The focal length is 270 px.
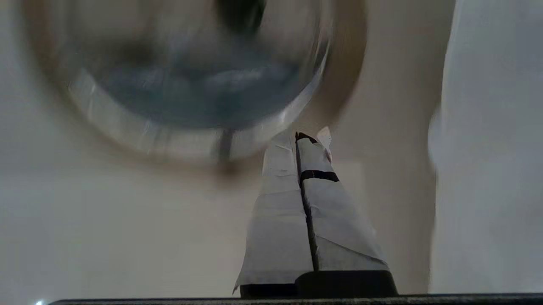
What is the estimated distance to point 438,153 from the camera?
28.8 cm

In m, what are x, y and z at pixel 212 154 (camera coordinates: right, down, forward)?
(-0.061, 0.002, 0.276)

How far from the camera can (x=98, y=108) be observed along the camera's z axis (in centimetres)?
25.9

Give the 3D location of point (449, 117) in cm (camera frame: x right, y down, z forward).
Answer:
(18.5, -3.7, 28.5)

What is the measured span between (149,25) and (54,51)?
88mm

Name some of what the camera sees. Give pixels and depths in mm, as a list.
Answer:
- blurred lid (191,98): 267 mm

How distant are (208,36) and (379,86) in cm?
17.4

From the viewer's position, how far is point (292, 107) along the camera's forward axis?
281 millimetres

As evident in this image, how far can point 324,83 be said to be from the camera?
10.81 inches

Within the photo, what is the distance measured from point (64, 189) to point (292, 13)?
272 millimetres

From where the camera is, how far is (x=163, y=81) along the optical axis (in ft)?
0.854

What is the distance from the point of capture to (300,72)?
0.271m

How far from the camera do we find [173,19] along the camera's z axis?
0.806 feet

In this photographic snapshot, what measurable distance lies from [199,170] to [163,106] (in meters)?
0.072

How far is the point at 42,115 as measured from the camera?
25.2 cm
